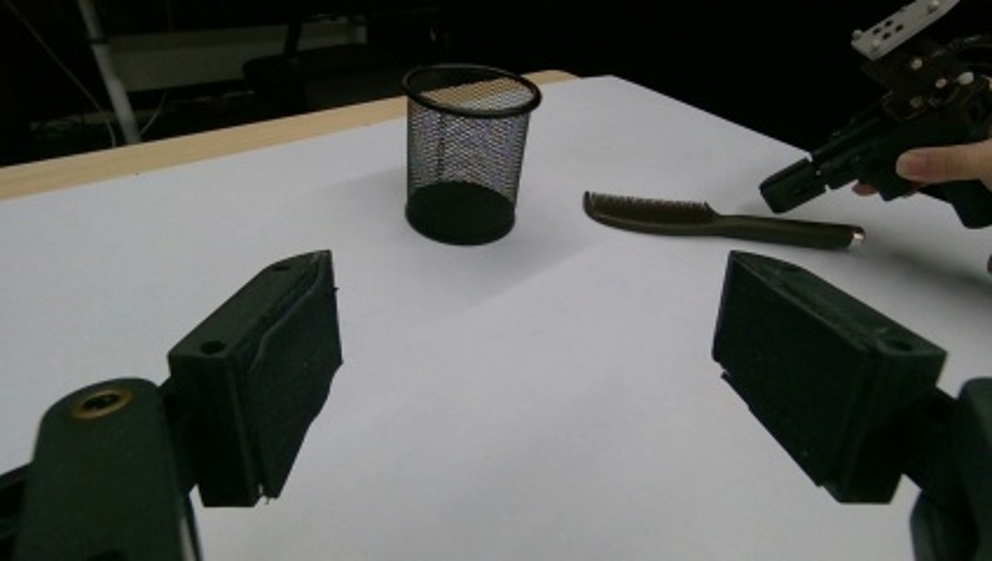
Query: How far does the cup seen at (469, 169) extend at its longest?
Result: 12.7 centimeters
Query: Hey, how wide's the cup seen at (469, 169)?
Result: 7.5 centimeters
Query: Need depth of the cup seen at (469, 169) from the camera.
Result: 32.4 centimeters
